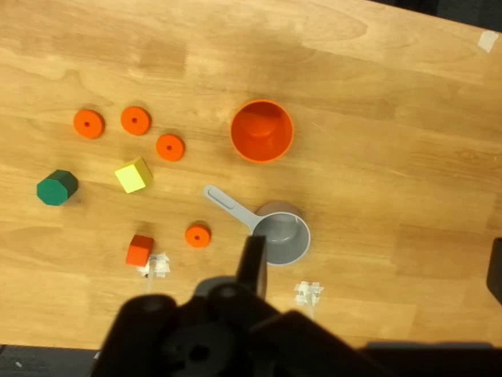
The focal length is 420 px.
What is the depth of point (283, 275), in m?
0.684
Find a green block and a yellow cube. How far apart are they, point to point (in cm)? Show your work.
Green block: pixel (57, 186), depth ~ 54.1 cm
Yellow cube: pixel (133, 175), depth ~ 55.7 cm
Difference in the image plane ~ 9.3 cm
Depth difference = 55.7 - 54.1 = 1.6 cm
Total distance = sqrt(difference in the image plane**2 + depth difference**2) = sqrt(9.3**2 + 1.6**2) = 9.4 cm
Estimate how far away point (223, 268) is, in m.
0.664
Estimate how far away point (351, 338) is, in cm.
75.3
